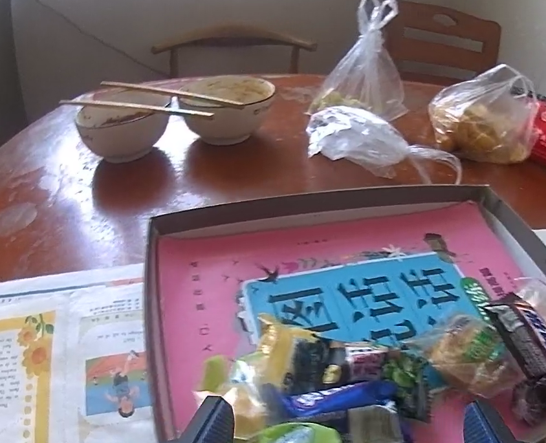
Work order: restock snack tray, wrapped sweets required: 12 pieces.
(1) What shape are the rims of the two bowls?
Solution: The rims of the bowls are round.
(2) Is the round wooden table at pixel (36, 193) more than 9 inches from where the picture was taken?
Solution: yes
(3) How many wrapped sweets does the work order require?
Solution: The work order requires 12 pieces.
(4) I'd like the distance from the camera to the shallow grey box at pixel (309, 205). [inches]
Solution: 12.6
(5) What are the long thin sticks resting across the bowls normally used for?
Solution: They are chopsticks, used for picking up food when eating.
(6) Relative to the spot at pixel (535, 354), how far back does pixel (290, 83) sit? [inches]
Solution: 19.3
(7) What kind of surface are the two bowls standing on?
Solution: They are standing on a shiny reddish-brown wooden table.
